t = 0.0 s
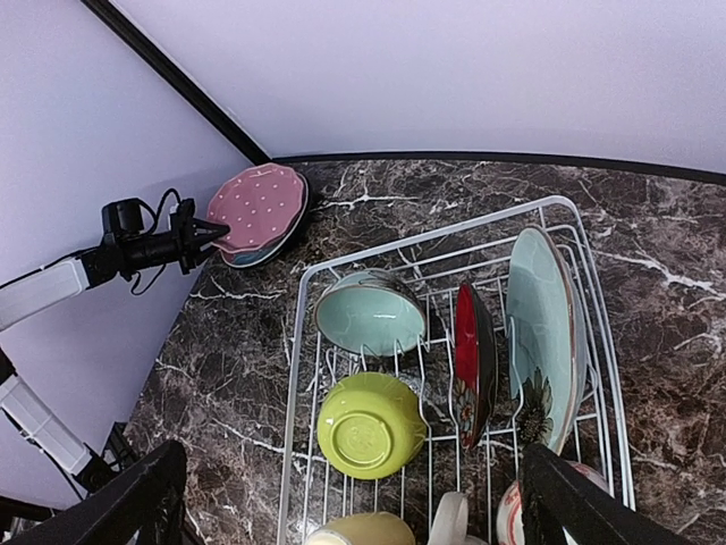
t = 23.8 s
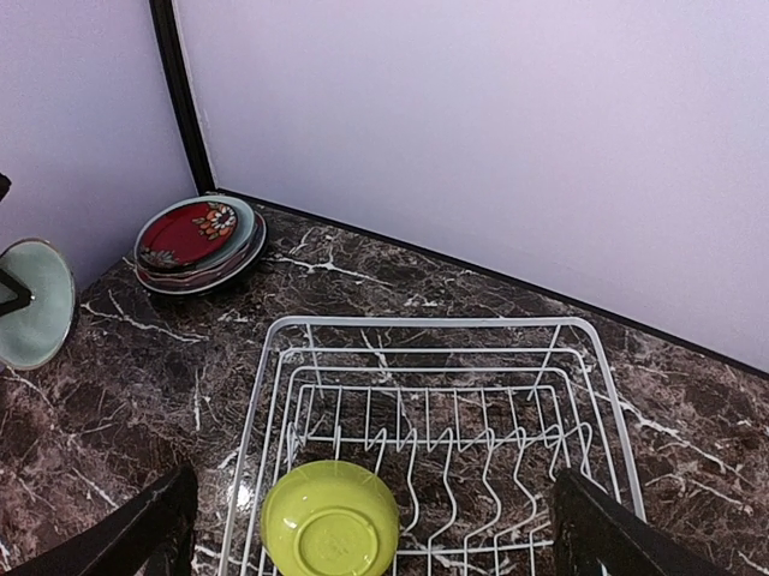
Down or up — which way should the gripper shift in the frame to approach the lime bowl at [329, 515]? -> Down
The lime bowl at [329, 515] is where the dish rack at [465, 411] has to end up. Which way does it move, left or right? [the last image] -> Left
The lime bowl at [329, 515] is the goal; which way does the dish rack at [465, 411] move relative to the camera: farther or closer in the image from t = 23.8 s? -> Closer
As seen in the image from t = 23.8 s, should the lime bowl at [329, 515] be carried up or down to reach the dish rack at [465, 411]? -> Up
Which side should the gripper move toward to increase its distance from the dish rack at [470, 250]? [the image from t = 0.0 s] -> Left
